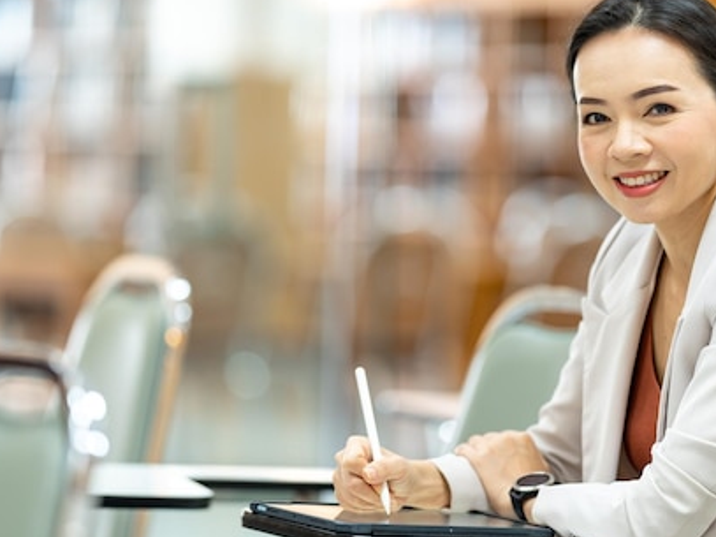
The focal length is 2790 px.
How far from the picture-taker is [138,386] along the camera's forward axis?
198 inches

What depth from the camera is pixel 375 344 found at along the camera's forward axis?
13.9 metres

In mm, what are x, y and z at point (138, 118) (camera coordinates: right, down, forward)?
(-814, -554, 10358)

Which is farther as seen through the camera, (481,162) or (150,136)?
(481,162)

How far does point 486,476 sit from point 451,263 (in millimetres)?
11299

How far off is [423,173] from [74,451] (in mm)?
13170

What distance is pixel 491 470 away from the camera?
3.63 m

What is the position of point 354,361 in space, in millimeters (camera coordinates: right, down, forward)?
(-15, 385, 11533)

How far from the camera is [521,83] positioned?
1620cm

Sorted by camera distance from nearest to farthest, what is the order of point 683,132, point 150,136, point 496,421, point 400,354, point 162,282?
point 683,132
point 496,421
point 162,282
point 150,136
point 400,354

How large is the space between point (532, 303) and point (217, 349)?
6392 mm

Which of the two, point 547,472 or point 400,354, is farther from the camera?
point 400,354

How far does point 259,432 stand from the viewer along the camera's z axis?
11.0 metres

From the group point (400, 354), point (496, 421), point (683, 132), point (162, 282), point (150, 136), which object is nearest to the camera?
point (683, 132)

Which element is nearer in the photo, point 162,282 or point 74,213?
point 162,282

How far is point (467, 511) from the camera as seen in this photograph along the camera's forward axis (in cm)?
358

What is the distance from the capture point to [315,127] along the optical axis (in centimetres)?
1060

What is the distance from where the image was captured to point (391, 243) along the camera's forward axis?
44.5 feet

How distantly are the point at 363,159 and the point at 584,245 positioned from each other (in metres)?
3.75

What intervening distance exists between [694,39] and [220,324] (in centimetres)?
758

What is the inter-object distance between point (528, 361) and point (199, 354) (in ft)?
21.6

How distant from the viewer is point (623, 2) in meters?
3.36

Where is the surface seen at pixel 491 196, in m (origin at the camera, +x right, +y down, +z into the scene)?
(0.78, -0.42, 16.26)
